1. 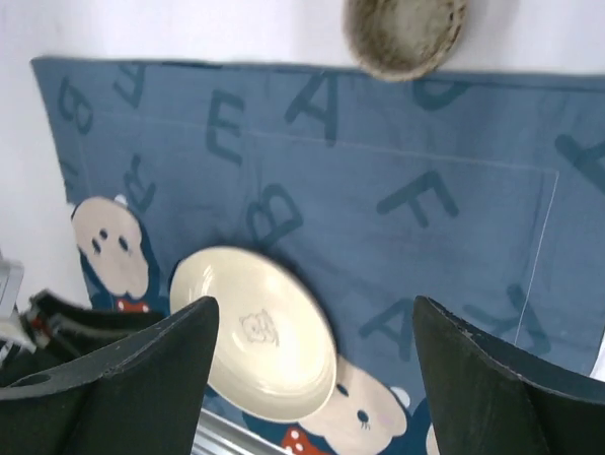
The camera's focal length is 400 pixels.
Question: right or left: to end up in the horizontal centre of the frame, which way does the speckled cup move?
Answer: Left

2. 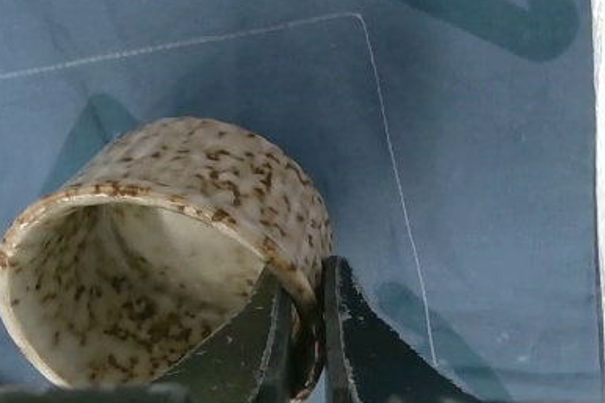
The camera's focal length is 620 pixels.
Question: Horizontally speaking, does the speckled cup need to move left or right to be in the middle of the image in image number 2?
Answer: Right

